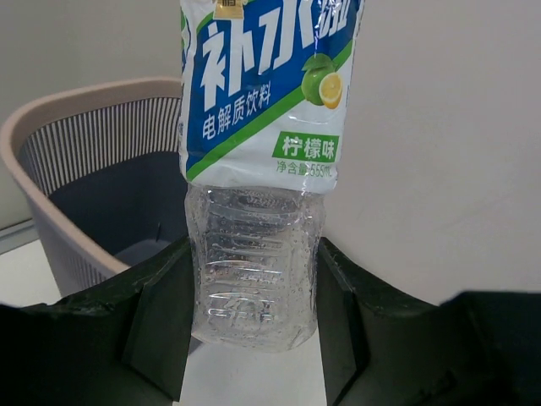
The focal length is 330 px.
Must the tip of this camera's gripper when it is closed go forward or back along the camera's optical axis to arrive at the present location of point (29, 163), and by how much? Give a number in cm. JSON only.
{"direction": "forward", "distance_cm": 14.2}

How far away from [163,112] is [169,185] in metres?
0.12

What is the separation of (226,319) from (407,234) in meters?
0.57

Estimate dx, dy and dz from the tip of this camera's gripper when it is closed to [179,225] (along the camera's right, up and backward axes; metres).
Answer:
(-0.147, -0.016, -0.410)

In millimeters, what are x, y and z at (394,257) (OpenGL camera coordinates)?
(248, -103, -663)

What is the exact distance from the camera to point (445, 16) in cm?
46.9

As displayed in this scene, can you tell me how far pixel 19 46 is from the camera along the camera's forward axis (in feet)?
1.18

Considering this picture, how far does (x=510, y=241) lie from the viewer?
521 millimetres

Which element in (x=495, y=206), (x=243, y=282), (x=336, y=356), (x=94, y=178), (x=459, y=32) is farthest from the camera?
(x=495, y=206)

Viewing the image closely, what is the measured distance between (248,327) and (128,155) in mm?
356

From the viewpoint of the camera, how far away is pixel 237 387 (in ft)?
1.56

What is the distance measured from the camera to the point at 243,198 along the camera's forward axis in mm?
118

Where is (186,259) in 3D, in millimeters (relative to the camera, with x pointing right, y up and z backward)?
(-30, -19, -120)

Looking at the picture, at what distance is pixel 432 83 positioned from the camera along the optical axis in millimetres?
510

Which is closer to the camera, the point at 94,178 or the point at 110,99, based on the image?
the point at 110,99

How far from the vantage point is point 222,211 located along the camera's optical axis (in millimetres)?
121

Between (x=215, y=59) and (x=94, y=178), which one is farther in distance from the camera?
(x=94, y=178)

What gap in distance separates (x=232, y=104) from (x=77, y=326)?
0.253 ft

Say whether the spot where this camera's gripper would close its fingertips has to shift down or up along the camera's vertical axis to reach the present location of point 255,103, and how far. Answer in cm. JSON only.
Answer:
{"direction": "up", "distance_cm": 4.9}

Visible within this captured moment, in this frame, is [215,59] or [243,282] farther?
[243,282]

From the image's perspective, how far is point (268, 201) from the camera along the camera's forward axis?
11.8 cm

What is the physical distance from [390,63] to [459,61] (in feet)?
0.34

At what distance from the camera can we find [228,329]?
13.1 cm

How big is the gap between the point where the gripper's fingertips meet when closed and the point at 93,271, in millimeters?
147

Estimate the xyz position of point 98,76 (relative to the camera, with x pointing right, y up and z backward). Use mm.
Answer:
(-236, 177, -451)

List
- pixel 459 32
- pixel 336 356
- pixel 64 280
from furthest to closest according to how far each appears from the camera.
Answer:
pixel 459 32 > pixel 64 280 > pixel 336 356

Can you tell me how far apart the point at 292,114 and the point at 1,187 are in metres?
0.52
